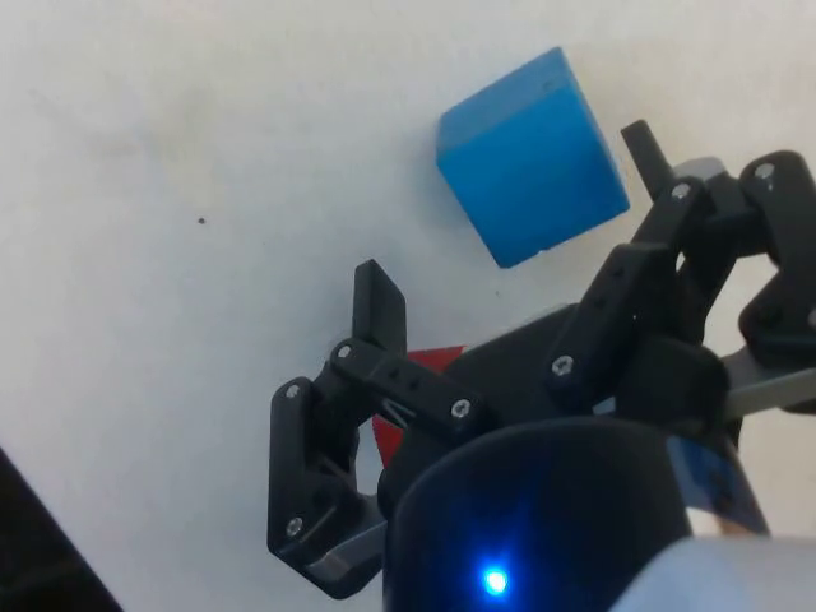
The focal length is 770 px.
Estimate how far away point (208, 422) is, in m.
0.393
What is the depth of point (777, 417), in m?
0.361
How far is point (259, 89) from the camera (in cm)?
30.2
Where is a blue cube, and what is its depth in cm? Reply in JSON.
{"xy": [525, 162], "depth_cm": 25.6}
